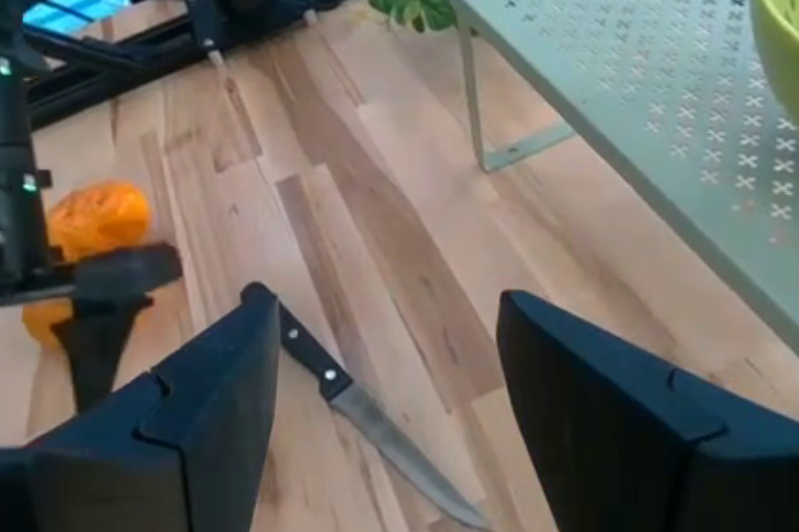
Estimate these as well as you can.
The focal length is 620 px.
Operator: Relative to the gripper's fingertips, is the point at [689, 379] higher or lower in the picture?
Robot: lower
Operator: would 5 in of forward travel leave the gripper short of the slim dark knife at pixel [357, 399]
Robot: yes
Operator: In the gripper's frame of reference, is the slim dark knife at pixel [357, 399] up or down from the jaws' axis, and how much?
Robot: down 6.8 in
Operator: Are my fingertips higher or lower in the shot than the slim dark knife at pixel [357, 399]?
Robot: higher
